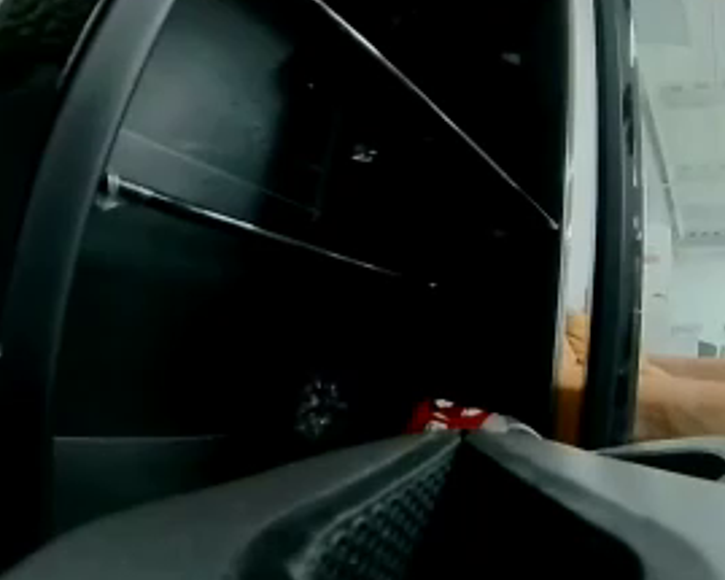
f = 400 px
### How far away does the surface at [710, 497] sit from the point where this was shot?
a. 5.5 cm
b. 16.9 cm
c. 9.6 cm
a.

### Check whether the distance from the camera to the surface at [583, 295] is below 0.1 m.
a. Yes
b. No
b.

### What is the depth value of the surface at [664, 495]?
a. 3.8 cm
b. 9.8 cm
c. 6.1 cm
c.

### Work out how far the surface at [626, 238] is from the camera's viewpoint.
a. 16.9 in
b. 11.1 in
b.

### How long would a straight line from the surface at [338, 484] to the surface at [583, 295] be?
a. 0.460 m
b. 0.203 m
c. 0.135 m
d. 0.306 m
d.

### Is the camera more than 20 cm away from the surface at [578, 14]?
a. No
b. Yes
b.

